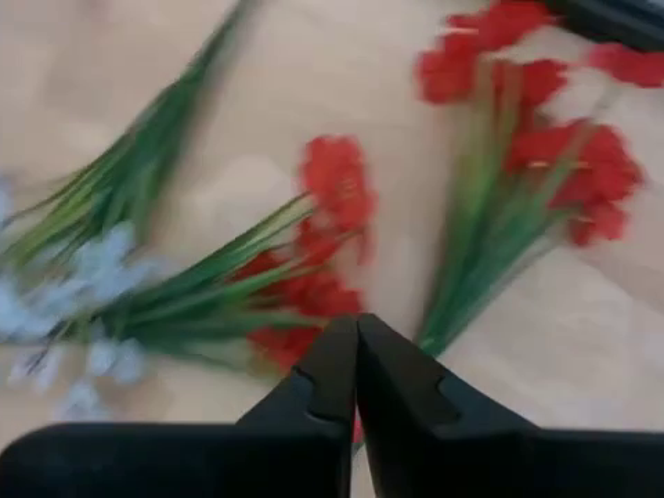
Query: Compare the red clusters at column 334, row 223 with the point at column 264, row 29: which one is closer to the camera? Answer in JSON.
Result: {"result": "red clusters at column 334, row 223"}
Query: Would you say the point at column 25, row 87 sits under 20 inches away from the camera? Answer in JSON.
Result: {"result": true}
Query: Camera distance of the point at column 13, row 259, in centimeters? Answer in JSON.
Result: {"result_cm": 23.2}
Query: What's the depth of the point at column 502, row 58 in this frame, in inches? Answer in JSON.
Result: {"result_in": 9.1}
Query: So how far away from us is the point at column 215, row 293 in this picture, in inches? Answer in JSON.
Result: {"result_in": 9.1}
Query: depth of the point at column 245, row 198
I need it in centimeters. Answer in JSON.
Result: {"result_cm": 26.0}
